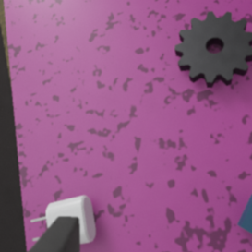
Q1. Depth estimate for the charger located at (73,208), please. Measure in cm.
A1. 19.9

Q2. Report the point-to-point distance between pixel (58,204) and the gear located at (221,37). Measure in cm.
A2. 16.7

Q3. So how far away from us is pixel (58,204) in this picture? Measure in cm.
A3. 20.5

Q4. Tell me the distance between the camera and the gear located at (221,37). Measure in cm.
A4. 20.9

